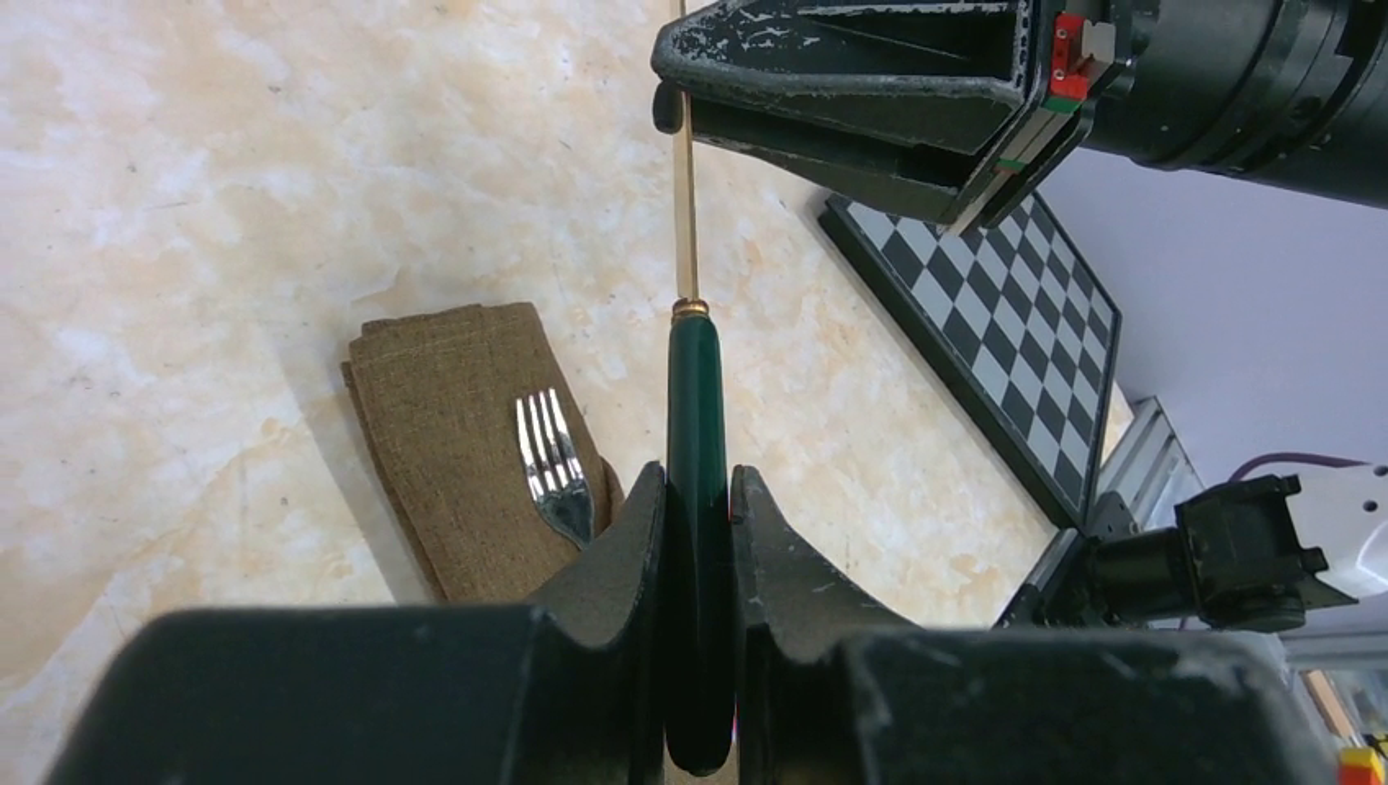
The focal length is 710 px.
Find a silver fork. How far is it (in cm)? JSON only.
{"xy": [557, 478], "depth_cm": 27.7}
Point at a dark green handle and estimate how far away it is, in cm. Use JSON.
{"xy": [696, 565], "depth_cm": 11.4}
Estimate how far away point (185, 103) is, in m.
0.25
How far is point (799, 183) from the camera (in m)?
0.48
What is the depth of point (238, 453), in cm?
22.8
